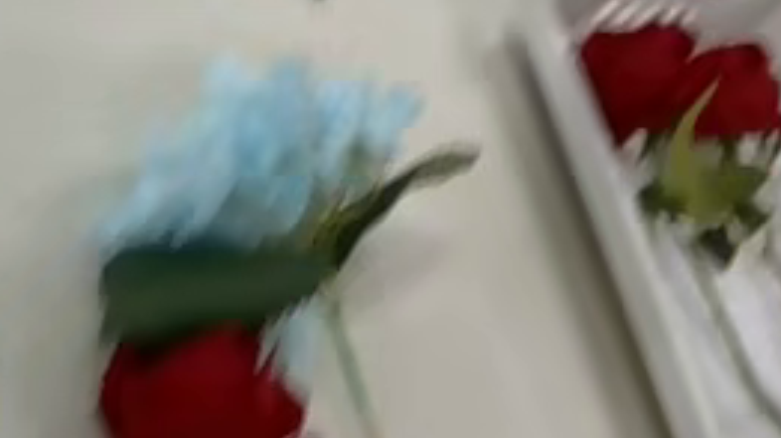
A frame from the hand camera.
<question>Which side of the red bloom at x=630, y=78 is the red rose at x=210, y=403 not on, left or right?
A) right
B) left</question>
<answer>A) right</answer>
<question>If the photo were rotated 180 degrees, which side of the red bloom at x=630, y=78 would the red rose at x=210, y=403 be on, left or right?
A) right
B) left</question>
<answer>A) right</answer>
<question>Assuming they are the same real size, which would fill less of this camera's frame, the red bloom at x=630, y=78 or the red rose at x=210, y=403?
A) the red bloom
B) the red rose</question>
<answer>A) the red bloom</answer>
